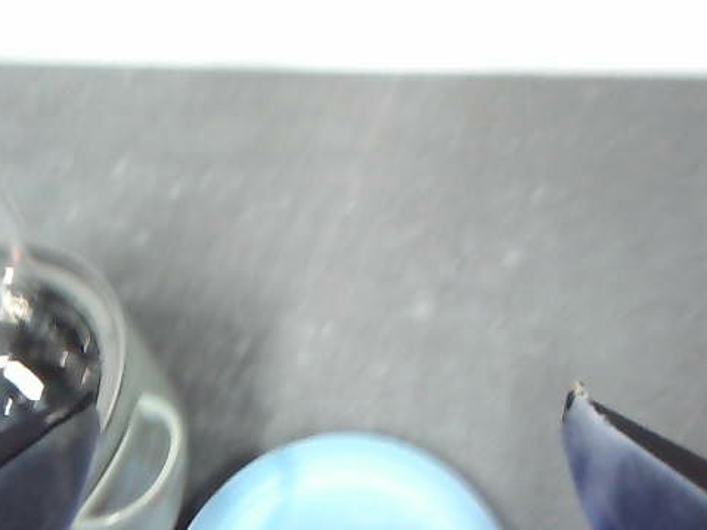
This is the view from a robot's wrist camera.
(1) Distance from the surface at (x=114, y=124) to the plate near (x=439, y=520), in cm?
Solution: Approximately 57 centimetres
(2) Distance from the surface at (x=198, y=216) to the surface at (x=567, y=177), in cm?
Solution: Approximately 34 centimetres
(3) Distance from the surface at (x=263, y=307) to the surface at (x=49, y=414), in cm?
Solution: Approximately 43 centimetres
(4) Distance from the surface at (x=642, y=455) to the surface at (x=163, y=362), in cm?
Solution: Approximately 45 centimetres
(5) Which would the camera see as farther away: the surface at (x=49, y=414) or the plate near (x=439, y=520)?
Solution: The plate near (x=439, y=520)
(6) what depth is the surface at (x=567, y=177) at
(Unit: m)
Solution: Approximately 0.61 metres
